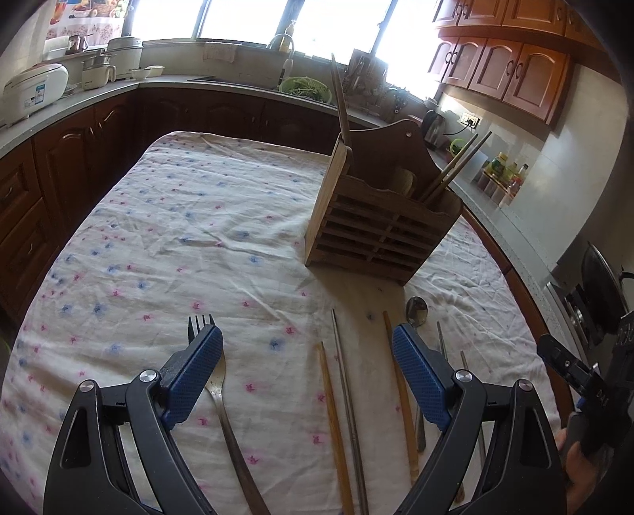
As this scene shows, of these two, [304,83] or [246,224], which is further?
[304,83]

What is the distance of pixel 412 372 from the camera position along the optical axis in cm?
8.7

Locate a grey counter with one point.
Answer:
(99, 95)

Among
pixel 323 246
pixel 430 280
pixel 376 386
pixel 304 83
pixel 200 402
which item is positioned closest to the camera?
pixel 200 402

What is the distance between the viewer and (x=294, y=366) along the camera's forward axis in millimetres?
191

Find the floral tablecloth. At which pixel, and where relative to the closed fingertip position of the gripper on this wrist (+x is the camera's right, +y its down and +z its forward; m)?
[198, 222], offset (-0.129, -0.080, 0.145)

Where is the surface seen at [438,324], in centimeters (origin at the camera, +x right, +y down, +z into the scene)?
(17.1, 8.3, 27.4)

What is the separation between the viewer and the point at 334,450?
145mm

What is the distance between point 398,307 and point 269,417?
19.6cm

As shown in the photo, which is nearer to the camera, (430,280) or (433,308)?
(433,308)

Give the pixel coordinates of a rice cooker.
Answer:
[36,89]

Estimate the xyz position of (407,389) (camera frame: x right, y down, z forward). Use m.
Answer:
(0.100, 0.126, 0.199)

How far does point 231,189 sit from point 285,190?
3.47 inches

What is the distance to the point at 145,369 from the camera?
0.476 feet

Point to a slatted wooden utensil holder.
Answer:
(380,234)

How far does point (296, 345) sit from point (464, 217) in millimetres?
738

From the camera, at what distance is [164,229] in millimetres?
249

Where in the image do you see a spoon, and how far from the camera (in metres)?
(416,311), 0.262 metres

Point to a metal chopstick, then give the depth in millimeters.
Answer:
(347,388), 188 millimeters

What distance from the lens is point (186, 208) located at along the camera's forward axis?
0.287 meters

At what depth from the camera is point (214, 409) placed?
145mm

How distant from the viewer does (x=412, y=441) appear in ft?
0.524

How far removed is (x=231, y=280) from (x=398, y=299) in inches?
7.81
